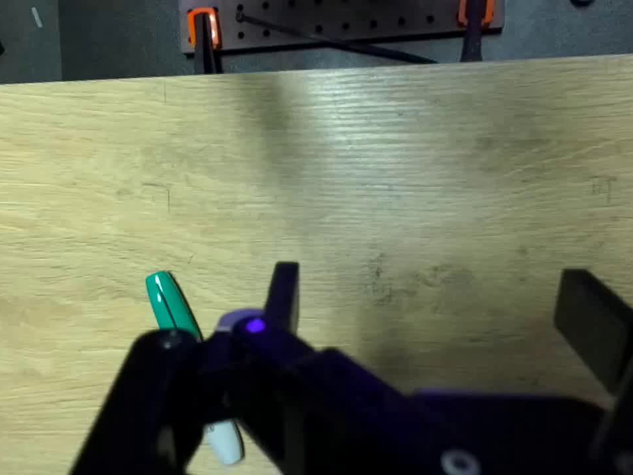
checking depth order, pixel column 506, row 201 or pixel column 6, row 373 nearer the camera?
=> pixel column 506, row 201
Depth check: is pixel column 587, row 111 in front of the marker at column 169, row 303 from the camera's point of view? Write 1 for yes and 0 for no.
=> 1
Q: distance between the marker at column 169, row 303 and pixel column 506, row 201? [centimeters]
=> 22.6
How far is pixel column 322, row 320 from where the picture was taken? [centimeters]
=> 32.0
